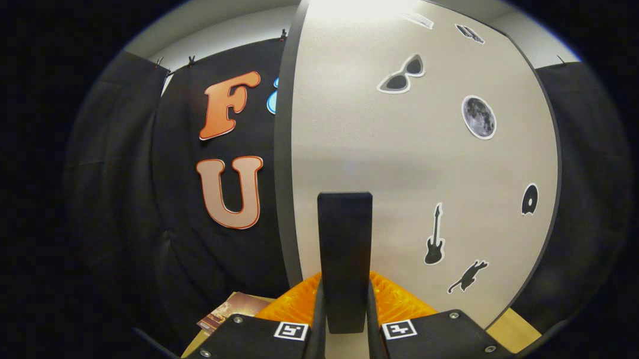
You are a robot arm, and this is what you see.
the shoe cabinet door at [424, 166] distance from viewpoint ... 0.139m
the black upright handle at [344, 232] z distance from camera ... 0.109m
distance camera to the point at [350, 272] ... 0.108m
distance from camera to the point at [503, 258] ... 0.134m
the point at [376, 280] camera distance ... 0.116m
camera depth of the point at [306, 131] ... 0.145m
the point at [334, 98] depth value ... 0.142m
measured depth of the point at [352, 303] ... 0.108m
